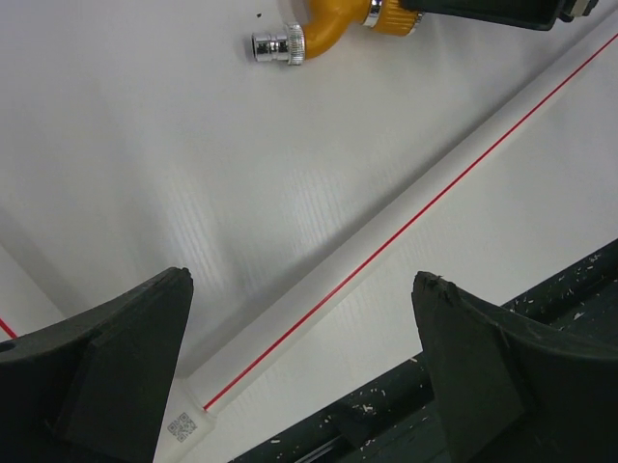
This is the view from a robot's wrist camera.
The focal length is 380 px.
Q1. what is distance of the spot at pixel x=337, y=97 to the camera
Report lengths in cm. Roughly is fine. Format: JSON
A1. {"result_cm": 25}

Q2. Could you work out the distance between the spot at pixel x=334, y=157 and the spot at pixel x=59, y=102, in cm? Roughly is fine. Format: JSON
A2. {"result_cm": 15}

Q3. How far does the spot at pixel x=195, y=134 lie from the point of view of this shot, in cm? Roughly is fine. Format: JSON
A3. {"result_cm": 21}

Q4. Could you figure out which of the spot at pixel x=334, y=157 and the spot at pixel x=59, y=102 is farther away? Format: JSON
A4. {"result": "spot at pixel x=334, y=157"}

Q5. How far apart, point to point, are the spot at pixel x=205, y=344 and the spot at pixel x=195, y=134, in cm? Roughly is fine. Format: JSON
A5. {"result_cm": 12}

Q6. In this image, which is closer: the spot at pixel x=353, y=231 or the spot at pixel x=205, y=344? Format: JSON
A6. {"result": "spot at pixel x=205, y=344"}

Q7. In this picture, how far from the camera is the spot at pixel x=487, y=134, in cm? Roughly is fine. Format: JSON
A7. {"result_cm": 28}

